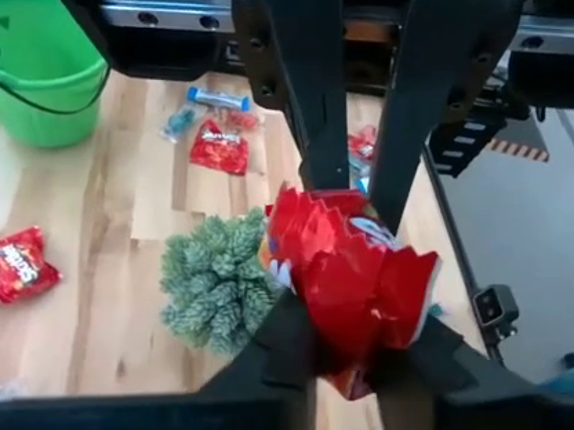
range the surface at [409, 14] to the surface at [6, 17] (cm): 58.7
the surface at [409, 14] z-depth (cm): 11.3
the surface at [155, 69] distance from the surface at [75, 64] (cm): 50.6
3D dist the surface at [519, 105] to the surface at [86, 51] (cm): 76.6
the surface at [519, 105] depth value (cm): 86.4
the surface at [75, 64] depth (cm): 59.7
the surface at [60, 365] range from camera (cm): 44.0
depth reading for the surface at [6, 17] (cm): 53.9
